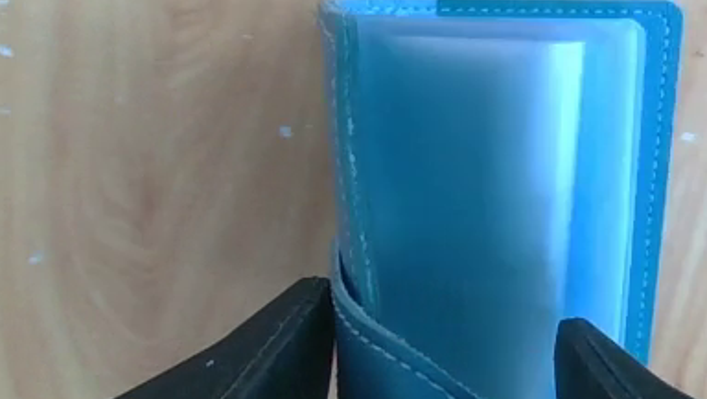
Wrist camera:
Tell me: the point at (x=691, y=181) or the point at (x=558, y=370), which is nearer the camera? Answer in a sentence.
Comparing the point at (x=691, y=181) and the point at (x=558, y=370), the smaller distance from the camera belongs to the point at (x=558, y=370).
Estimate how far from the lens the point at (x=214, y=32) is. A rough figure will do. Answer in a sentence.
From the lens, the point at (x=214, y=32) is about 20cm away.
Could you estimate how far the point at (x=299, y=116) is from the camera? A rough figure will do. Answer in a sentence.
The point at (x=299, y=116) is at a depth of 20cm.
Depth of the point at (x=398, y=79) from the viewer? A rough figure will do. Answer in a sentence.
From where the picture was taken, the point at (x=398, y=79) is about 15cm away.
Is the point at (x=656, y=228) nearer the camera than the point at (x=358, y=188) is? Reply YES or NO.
NO
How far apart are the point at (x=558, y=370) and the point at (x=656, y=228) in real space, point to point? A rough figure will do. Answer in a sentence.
The point at (x=656, y=228) lies at a distance from the point at (x=558, y=370) of about 9cm.
